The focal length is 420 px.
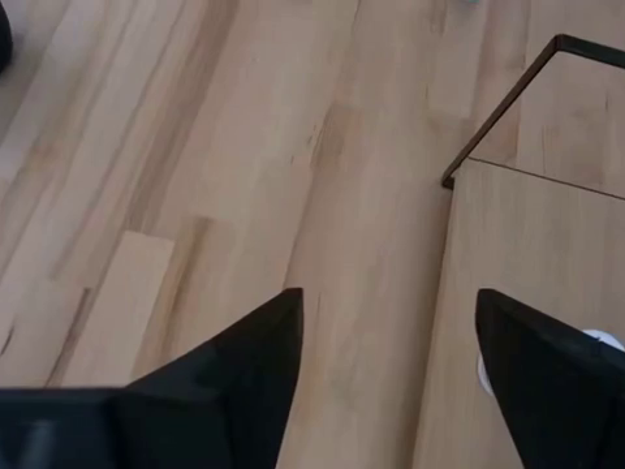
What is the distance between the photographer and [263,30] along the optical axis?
1.369ft

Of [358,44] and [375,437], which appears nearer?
[375,437]

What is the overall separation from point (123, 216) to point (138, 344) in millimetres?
103

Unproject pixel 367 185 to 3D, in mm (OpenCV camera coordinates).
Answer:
(50, -44, 375)

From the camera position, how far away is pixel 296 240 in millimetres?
358

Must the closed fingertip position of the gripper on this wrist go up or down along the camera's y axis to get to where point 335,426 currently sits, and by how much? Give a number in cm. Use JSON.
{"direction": "down", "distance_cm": 12.6}

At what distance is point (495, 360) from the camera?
0.091m

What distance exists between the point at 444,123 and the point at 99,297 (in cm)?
33.4

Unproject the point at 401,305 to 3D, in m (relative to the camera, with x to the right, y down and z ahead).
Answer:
(0.075, 0.059, 0.345)

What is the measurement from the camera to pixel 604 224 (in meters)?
0.325

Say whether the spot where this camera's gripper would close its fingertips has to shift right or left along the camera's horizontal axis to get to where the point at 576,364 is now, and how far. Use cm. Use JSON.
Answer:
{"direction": "right", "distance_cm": 2.1}

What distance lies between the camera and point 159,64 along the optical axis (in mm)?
401

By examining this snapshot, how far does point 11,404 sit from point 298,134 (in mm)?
365

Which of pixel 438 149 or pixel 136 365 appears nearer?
pixel 136 365

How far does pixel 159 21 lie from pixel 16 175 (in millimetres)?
187

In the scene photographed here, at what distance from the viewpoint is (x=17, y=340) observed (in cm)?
32.9

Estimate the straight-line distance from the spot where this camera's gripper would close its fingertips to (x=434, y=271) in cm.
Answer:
26.1

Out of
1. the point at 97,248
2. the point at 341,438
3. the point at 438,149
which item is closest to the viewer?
the point at 341,438

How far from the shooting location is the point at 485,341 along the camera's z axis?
0.320 ft

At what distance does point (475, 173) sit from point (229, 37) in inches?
10.46

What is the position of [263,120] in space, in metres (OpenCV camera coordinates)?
(-0.043, -0.103, 0.389)

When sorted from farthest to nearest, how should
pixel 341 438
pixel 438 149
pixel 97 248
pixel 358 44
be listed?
pixel 358 44 → pixel 438 149 → pixel 97 248 → pixel 341 438

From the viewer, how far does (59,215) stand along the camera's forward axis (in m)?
0.357

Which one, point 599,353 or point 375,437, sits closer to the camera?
point 599,353

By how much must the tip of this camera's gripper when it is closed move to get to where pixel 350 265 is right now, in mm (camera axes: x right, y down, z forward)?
(11, 6, 246)

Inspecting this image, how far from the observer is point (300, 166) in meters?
0.377

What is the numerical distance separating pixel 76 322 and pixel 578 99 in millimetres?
504
